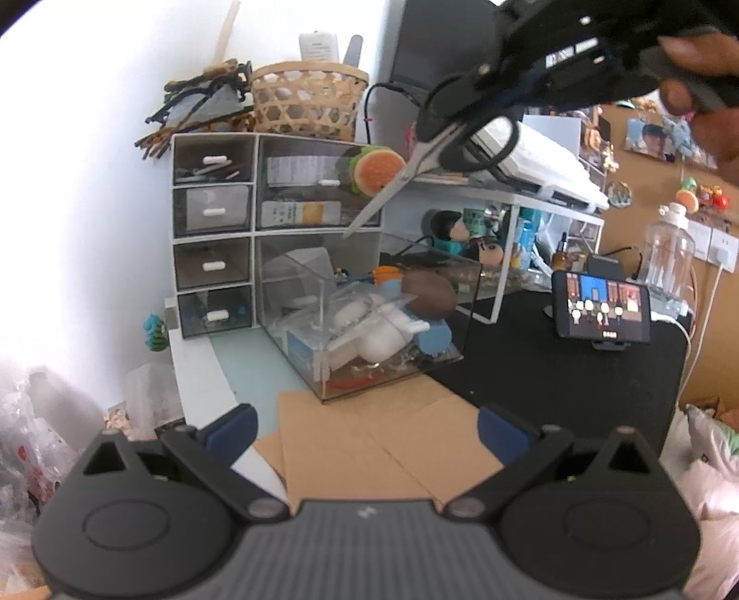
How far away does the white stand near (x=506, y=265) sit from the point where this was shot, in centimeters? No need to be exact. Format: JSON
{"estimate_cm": 34}

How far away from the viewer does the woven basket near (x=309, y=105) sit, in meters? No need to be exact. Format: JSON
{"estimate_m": 0.25}

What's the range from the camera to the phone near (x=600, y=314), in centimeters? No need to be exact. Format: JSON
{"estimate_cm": 33}

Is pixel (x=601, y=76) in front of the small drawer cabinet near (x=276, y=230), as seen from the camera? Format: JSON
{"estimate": true}

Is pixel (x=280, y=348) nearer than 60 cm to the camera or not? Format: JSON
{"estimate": true}

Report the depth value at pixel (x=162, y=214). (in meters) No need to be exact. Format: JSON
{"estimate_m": 0.35}

